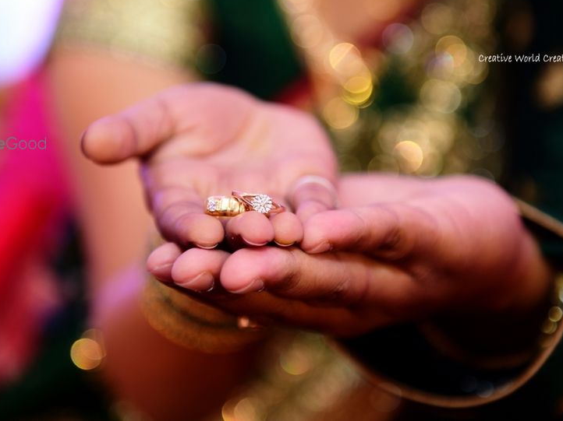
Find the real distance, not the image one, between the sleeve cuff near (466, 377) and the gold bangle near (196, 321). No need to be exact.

about 5 inches

